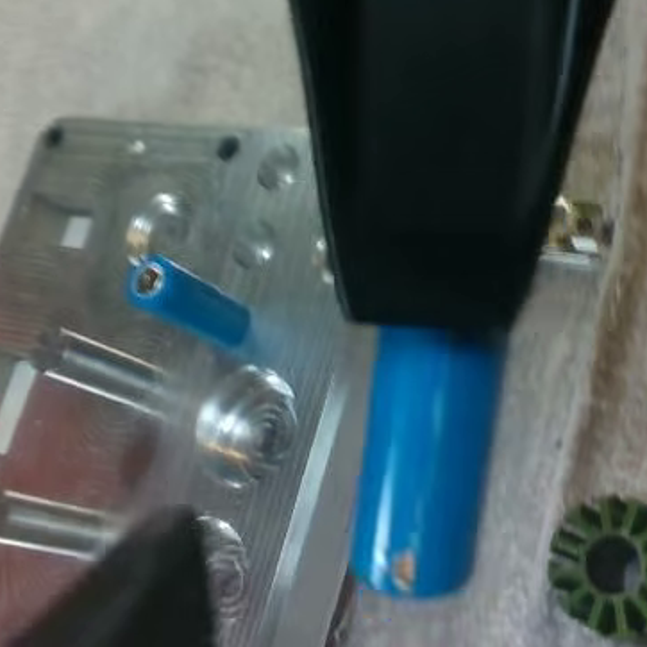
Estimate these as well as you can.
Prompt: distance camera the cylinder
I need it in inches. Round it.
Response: 5 inches

